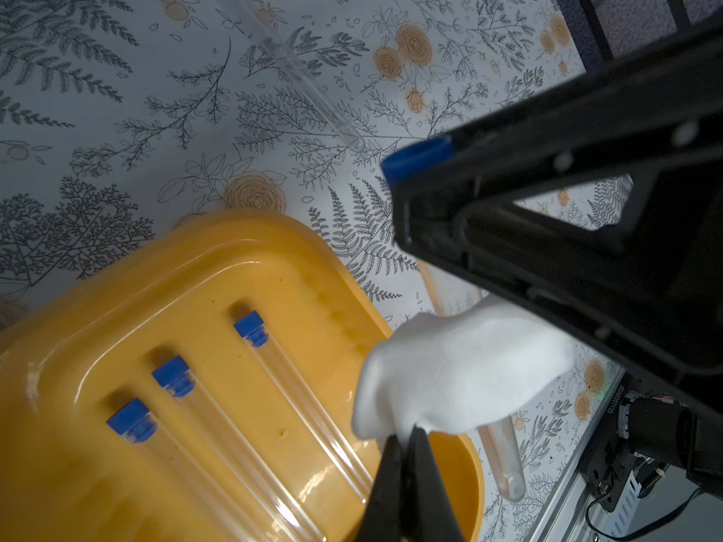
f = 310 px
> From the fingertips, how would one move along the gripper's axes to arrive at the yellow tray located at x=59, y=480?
left by 157 mm, down by 55 mm and forward by 21 mm
